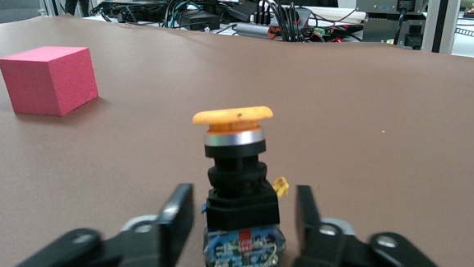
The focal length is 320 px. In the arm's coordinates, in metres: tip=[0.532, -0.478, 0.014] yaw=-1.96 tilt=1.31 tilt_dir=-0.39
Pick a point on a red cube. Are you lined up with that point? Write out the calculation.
Red cube: pixel (50, 80)
Where the gripper would land if lowered vertically: (244, 213)
Offset right in the image ≈ -0.198 m
Offset up in the image ≈ 0.164 m
Image right, in the arm's axes = (cos(yaw), sin(yaw)) = (cos(-1.96), sin(-1.96)) = (-0.379, -0.925)
Image up, in the arm's axes = (-sin(yaw), cos(yaw)) = (0.925, -0.379)
Move = offset right × image right + offset up × image up = -0.198 × (-0.379, -0.925) + 0.164 × (0.925, -0.379) = (0.227, 0.121) m
Goal = tip + move = (0.532, -0.478) + (0.227, 0.121) = (0.759, -0.357) m
Length of the move = √(0.227² + 0.121²) = 0.257 m
Lined up (within 0.02 m)? 0.257 ≥ 0.02, so no
